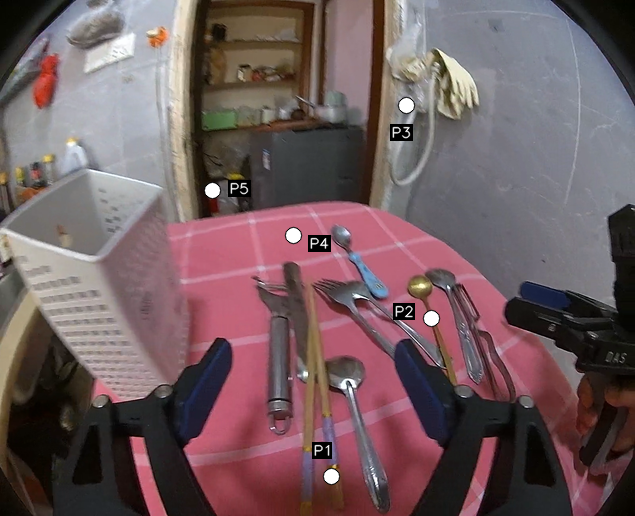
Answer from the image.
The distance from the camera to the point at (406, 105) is 23.6 inches.
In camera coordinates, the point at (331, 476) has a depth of 4.4 inches.
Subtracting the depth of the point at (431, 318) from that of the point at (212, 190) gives 49.6 inches.
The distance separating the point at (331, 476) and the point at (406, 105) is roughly 34.4 inches.
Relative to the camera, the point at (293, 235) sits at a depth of 14.0 inches.
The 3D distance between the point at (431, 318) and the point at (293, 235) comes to 8.7 inches.
